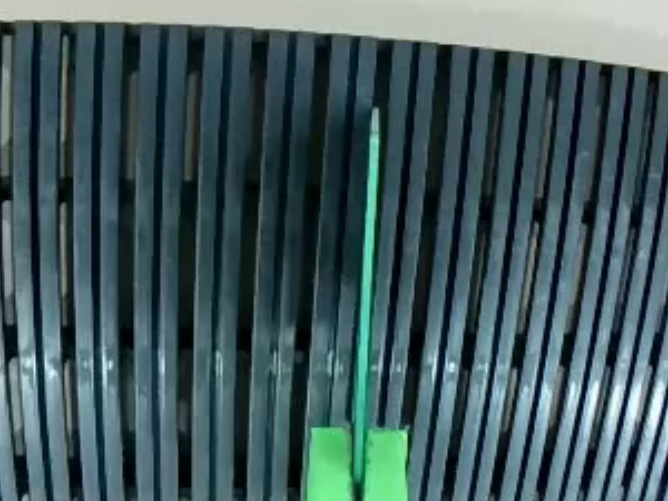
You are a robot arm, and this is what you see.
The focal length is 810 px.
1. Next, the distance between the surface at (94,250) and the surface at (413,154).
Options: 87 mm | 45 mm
87 mm
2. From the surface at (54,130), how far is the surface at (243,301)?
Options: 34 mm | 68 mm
68 mm
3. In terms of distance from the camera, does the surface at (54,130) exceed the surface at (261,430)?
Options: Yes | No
No
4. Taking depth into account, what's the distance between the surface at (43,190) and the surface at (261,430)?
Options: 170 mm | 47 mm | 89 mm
89 mm
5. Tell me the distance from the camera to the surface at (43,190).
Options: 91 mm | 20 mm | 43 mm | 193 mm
193 mm
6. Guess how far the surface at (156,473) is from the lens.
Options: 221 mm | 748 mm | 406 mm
221 mm
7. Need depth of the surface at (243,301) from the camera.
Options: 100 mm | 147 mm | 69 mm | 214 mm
214 mm
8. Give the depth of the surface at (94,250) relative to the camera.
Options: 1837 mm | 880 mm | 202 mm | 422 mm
202 mm
